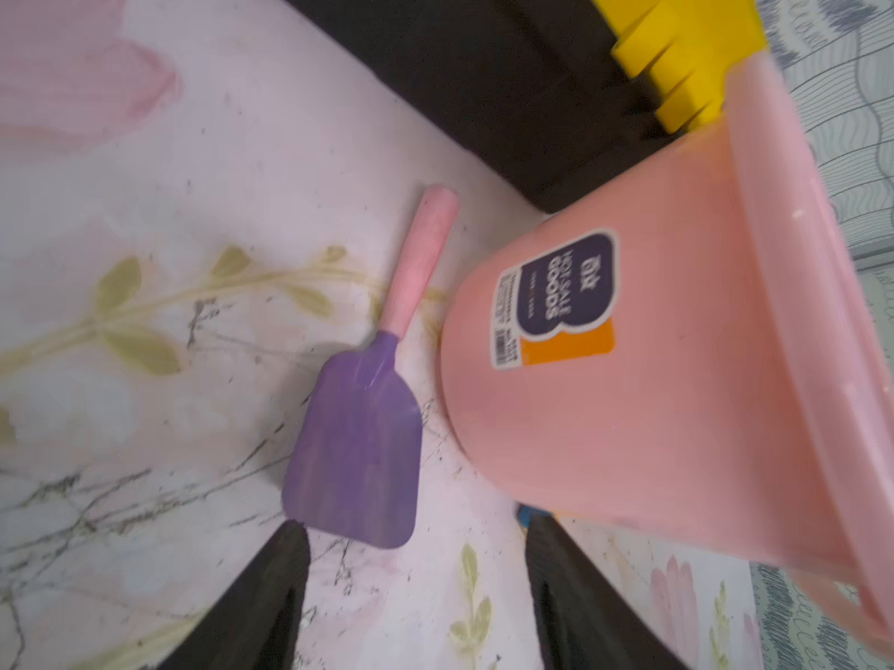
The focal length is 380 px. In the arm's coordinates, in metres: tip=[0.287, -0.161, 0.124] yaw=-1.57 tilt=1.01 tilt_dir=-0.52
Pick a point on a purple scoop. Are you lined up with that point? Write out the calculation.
Purple scoop: at (355, 462)
Spot straight below the gripper: (275, 511)
Error right in the image ~ 0.034 m
Error up in the image ~ 0.020 m
Image right, in the arm's axes = (cos(yaw), sin(yaw)) = (cos(-1.57), sin(-1.57)) = (0.001, -1.000)
Image up, in the arm's axes = (-sin(yaw), cos(yaw)) = (1.000, 0.001)
Move = error right * image right + error up * image up = 0.034 * (0.001, -1.000) + 0.020 * (1.000, 0.001) = (0.020, -0.034) m
New position = tip + move = (0.287, -0.161) + (0.020, -0.034) = (0.307, -0.195) m
Distance to move = sqrt(0.020**2 + (-0.034)**2) = 0.039 m
Lined up (within 0.02 m)? 0.039 >= 0.02, so no
